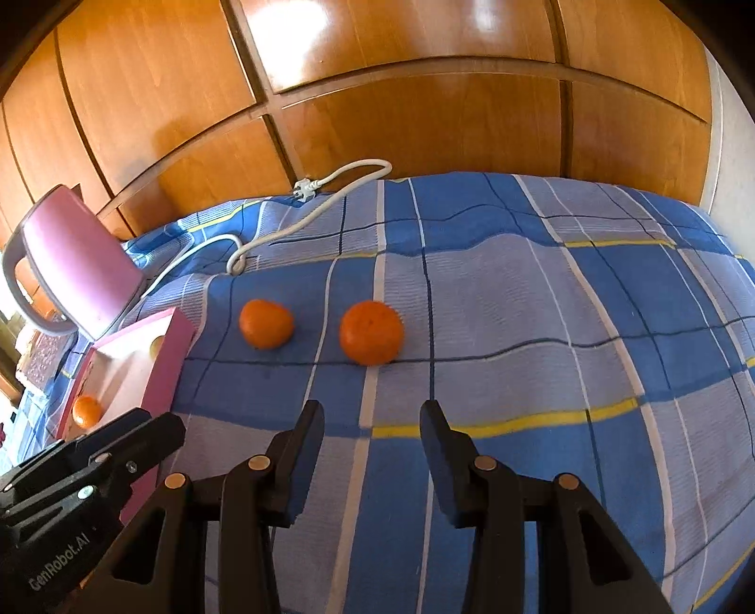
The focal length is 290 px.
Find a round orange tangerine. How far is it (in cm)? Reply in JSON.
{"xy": [371, 335], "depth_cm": 16.4}
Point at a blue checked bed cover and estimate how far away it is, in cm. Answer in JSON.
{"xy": [578, 322], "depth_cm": 15.8}
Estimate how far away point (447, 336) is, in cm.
18.1
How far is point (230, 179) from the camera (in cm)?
35.7
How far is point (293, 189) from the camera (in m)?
0.357
